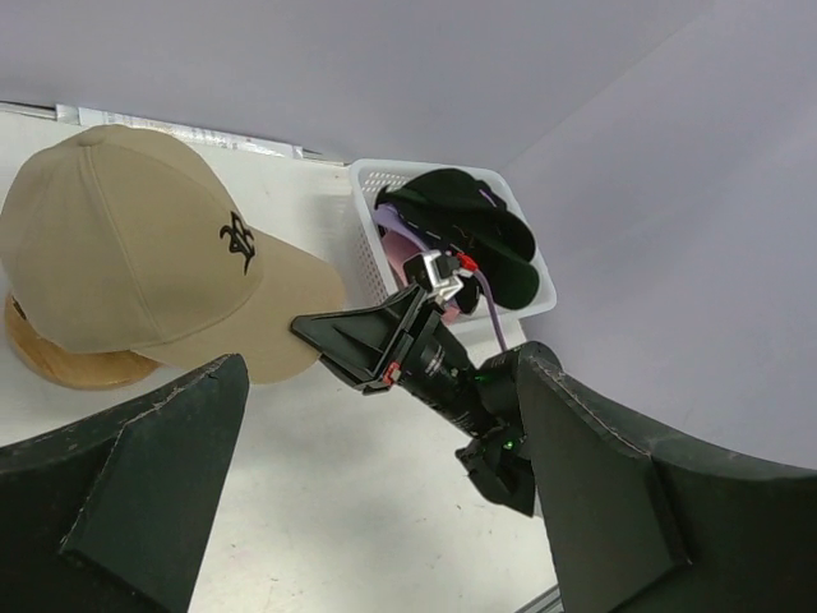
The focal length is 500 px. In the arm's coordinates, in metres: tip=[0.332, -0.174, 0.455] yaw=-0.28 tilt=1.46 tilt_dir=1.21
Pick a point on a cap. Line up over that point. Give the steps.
Cap: at (129, 249)
Where the gripper would land: (111, 530)
Offset right in the picture ≈ -0.069 m, after correcting for the viewing angle (in raw pixels, the point is right of the landing spot)
Offset up in the picture ≈ 0.145 m
Picture right, in the arm's axes = (cos(yaw), sin(yaw)) = (cos(-0.28), sin(-0.28)) = (0.961, -0.276)
Picture up, in the arm's axes = (-sin(yaw), cos(yaw)) = (0.276, 0.961)
Move = offset right × picture right + offset up × picture up = -0.069 × (0.961, -0.276) + 0.145 × (0.276, 0.961) = (-0.026, 0.158) m
New position = tip + move = (0.332, -0.174) + (-0.026, 0.158) = (0.306, -0.016) m
Length of the move = √((-0.026)² + 0.158²) = 0.160 m
Lined up before moving (within 0.02 m)? 0.160 ≥ 0.02, so no
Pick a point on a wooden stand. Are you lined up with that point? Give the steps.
Wooden stand: at (78, 370)
Where the gripper would land: (111, 530)
Offset right in the picture ≈ -0.070 m
Offset up in the picture ≈ 0.131 m
Picture right, in the arm's axes = (cos(yaw), sin(yaw)) = (cos(-0.28), sin(-0.28)) = (0.961, -0.276)
Picture up, in the arm's axes = (-sin(yaw), cos(yaw)) = (0.276, 0.961)
Move = offset right × picture right + offset up × picture up = -0.070 × (0.961, -0.276) + 0.131 × (0.276, 0.961) = (-0.031, 0.145) m
New position = tip + move = (0.332, -0.174) + (-0.031, 0.145) = (0.301, -0.029) m
Length of the move = √((-0.031)² + 0.145²) = 0.148 m
Lined up (within 0.02 m)? 0.148 ≥ 0.02, so no
